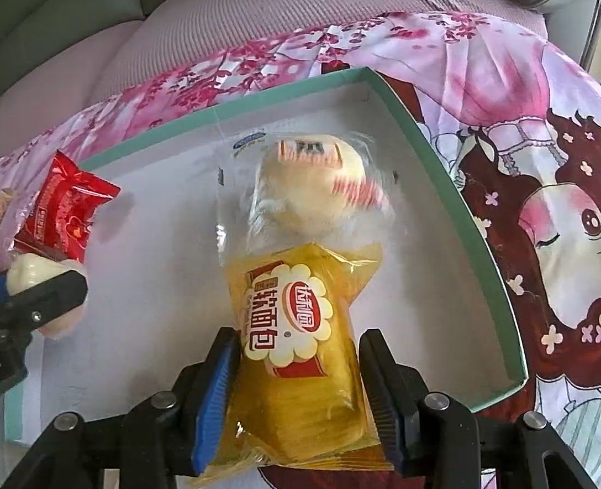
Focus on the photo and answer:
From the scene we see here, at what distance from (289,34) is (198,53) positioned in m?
0.126

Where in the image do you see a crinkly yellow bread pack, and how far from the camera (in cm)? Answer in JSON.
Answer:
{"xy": [295, 355], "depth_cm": 10.1}

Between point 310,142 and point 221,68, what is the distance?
232 mm

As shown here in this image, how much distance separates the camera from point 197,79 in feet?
1.078

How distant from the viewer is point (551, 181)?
174 millimetres

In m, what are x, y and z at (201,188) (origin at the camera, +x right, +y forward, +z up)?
(-0.070, 0.233, 0.040)

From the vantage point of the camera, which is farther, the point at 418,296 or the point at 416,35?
the point at 416,35

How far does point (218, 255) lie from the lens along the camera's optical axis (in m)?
0.198

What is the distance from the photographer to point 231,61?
330 mm

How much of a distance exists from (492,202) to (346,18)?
1.062ft

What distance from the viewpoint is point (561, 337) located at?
0.428 ft

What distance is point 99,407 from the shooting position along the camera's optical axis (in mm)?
162

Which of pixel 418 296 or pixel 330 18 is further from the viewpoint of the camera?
pixel 330 18

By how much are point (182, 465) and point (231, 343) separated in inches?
1.84

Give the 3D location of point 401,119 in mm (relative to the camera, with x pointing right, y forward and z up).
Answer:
(65, 202, 80)

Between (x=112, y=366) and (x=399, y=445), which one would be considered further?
(x=112, y=366)

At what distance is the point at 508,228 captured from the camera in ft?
0.549

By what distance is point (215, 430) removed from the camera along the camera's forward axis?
7.8cm
